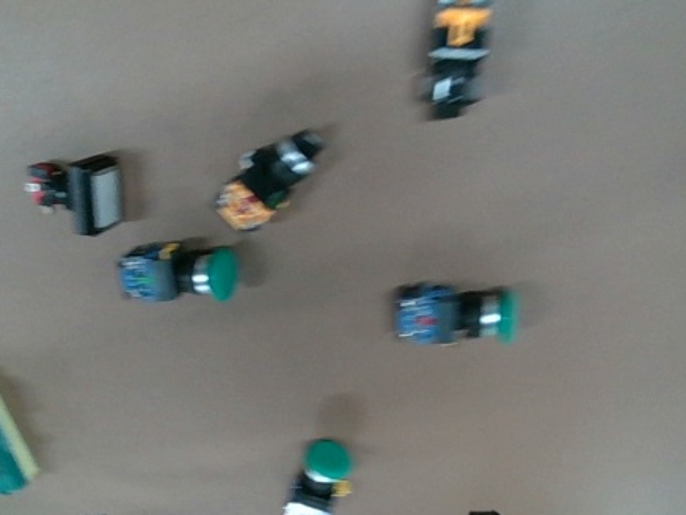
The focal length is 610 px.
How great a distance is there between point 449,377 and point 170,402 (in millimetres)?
235

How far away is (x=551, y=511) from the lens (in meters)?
0.501

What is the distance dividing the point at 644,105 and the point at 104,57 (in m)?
0.340

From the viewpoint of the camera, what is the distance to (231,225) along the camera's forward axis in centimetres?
43.5

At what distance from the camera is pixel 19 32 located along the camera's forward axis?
1.319 ft

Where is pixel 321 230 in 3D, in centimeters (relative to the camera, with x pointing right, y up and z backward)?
(-1.6, 1.9, -42.9)

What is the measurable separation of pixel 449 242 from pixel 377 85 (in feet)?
0.377

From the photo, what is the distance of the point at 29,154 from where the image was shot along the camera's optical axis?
434mm

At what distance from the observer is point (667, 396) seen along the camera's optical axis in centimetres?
44.6

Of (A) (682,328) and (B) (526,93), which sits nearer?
(B) (526,93)

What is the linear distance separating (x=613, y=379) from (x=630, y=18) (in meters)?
0.246

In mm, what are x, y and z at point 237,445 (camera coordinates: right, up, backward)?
(-91, -163, -514)

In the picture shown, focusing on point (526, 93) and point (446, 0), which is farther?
point (526, 93)

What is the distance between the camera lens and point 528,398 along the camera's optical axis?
1.514 feet

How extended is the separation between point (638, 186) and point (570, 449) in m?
0.215

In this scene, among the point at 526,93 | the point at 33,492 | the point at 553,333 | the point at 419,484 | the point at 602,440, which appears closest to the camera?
the point at 526,93

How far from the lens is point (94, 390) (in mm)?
510

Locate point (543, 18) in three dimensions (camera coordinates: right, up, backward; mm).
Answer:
(116, 138, -363)

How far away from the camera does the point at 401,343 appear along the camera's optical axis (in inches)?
17.98

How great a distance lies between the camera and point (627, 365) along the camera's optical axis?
44.1 centimetres

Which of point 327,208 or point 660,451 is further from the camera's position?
point 660,451

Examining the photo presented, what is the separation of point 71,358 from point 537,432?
15.23 inches

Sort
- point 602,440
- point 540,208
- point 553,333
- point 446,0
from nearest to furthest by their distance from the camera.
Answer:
point 446,0 < point 540,208 < point 553,333 < point 602,440
